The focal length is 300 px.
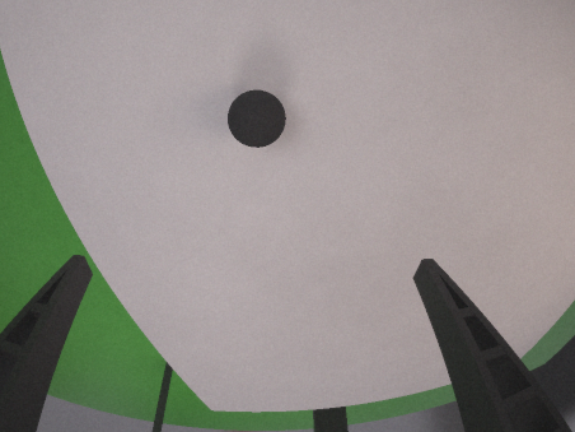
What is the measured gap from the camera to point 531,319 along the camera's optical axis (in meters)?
0.380

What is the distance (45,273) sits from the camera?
4.210ft

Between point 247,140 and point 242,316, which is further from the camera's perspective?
point 242,316

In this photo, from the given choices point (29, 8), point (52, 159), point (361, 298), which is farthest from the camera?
point (361, 298)

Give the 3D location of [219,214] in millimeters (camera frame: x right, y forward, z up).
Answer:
(-47, 204, 1)

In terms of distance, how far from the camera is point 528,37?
0.130 meters

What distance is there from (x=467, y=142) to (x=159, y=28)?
0.206 m

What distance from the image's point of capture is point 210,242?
0.723ft

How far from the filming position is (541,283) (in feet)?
1.018

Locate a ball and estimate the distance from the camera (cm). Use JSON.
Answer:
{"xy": [256, 119], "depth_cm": 13.4}

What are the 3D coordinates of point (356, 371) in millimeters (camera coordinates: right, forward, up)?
(108, 396, -230)

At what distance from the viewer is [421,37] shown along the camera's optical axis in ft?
0.447

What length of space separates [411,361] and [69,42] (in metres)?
0.531

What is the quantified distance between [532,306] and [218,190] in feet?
1.618

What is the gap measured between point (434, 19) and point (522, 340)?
621 millimetres

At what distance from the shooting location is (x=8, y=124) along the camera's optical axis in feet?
2.463

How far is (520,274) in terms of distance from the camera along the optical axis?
0.939ft
